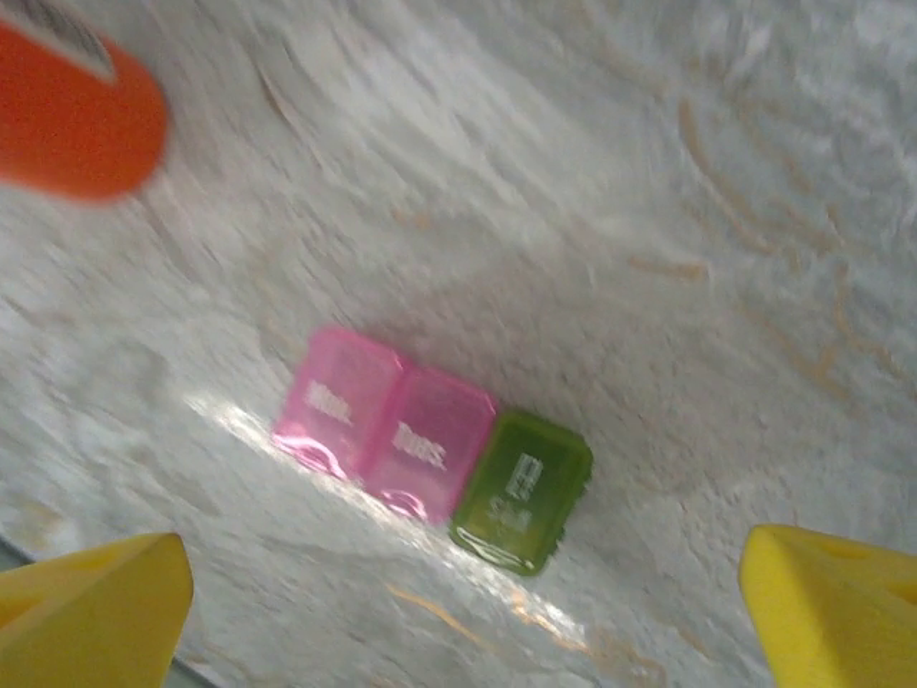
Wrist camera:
To spot the bottle at (83, 115) near the beginning of an edge-to-edge sweep of the photo, should the sweep begin at the left or right edge?

Left.

Which side of the image, right or left, is farther from the bottle at (83, 115)?

Right.

If the photo were a map with north at the top, would the pink lid at (348, 373) be north of the bottle at (83, 115)?

No.

If the photo were flipped upside down, which of the bottle at (83, 115) or the pink lid at (348, 373) would end up nearer the bottom edge?

The bottle.

